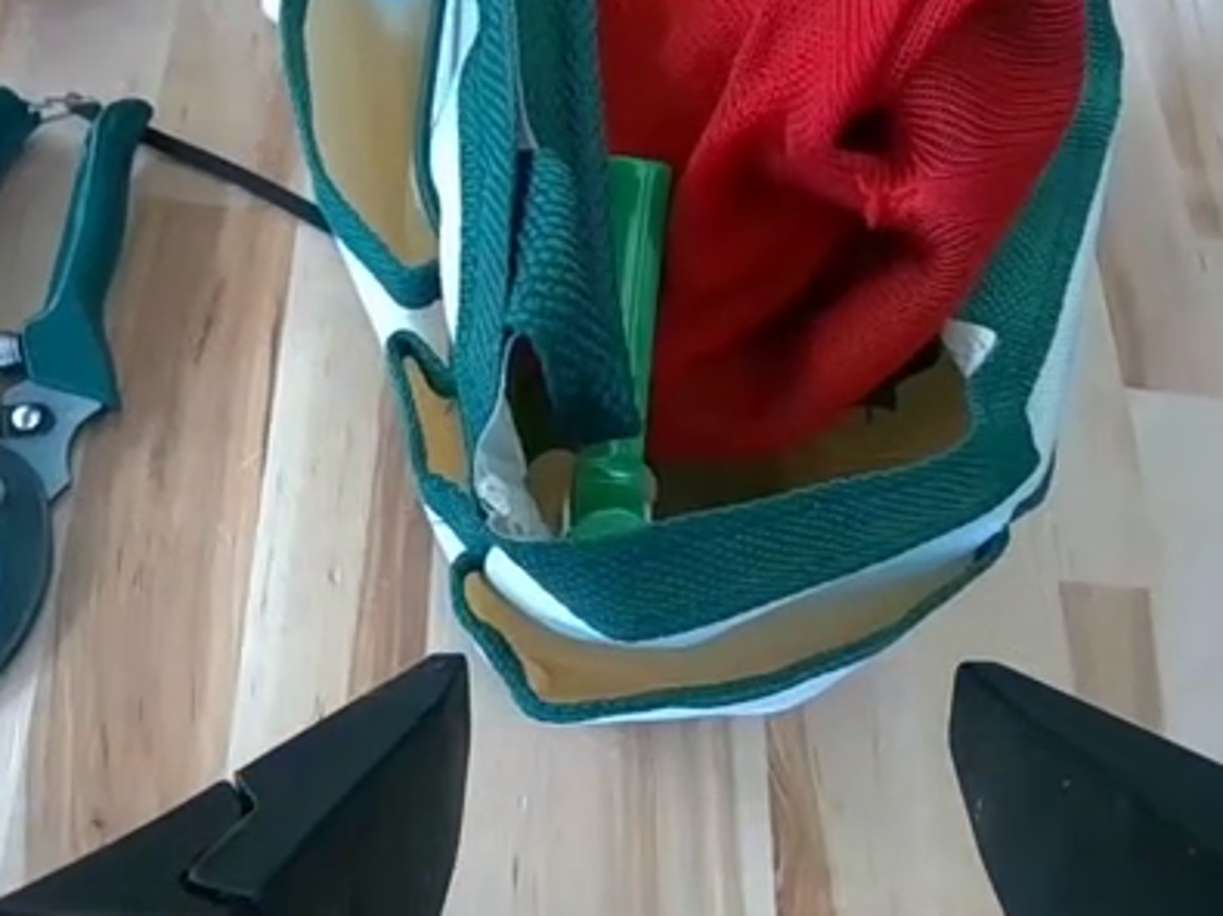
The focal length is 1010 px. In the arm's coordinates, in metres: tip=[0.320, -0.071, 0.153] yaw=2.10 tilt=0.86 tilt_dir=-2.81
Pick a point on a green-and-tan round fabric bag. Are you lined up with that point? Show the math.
Green-and-tan round fabric bag: at (676, 648)
Where the gripper would land if lowered vertically: (530, 908)
Offset right in the picture ≈ 0.006 m
Offset up in the picture ≈ 0.022 m
Picture right, in the arm's axes = (cos(yaw), sin(yaw)) = (cos(2.10), sin(2.10)) = (-0.505, 0.863)
Picture up, in the arm's axes = (-sin(yaw), cos(yaw)) = (-0.863, -0.505)
Move = offset right × picture right + offset up × picture up = 0.006 × (-0.505, 0.863) + 0.022 × (-0.863, -0.505) = (-0.022, -0.006) m
Target = tip + move = (0.320, -0.071) + (-0.022, -0.006) = (0.298, -0.077) m
Distance to move = √((-0.022)² + (-0.006)²) = 0.023 m
Lined up (within 0.02 m)? 0.023 ≥ 0.02, so no
